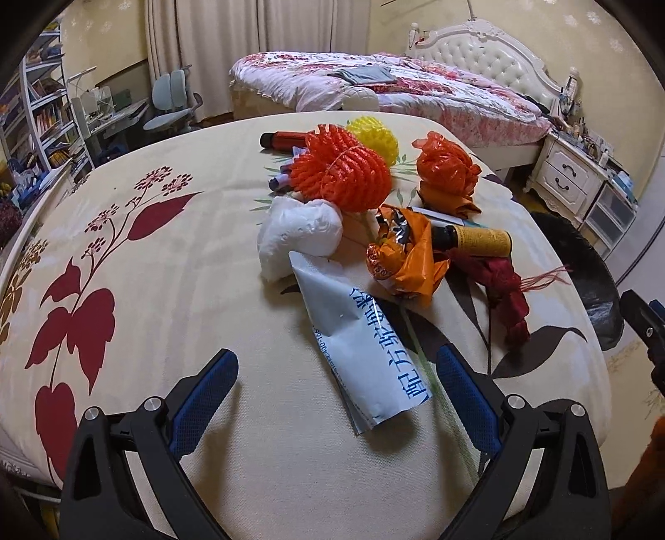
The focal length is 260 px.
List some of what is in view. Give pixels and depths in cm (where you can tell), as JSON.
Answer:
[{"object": "yellow net", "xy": [371, 133]}, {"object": "cream flowered tablecloth", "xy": [166, 270], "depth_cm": 15.5}, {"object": "orange wrapper", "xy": [407, 258], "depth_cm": 12.3}, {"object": "white crumpled bag", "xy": [299, 232], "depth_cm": 12.7}, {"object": "dark red ribbon", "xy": [503, 290], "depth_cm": 12.7}, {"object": "yellow-labelled bottle", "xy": [474, 239], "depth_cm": 15.1}]

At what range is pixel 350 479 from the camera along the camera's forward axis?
88mm

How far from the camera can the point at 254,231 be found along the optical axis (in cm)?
17.8

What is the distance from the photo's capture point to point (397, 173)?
0.766ft

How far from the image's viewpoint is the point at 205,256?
0.163 metres

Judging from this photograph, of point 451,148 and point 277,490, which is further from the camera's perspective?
point 451,148

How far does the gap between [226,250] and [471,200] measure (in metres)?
0.206

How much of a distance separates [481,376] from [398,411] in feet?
0.113

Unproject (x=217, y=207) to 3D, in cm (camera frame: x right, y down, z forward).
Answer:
(-10.0, -6.2, 19.7)

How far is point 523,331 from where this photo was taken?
0.115 m

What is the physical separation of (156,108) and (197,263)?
2.612 metres

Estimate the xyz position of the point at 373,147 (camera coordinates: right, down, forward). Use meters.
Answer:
(0.035, -0.116, 0.201)

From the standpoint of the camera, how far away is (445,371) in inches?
3.99

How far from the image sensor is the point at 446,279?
0.513 ft

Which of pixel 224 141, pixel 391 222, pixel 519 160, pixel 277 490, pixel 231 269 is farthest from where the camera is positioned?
pixel 519 160

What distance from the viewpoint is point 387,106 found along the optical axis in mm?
575

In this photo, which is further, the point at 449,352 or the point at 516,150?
the point at 516,150

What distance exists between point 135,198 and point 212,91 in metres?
2.712
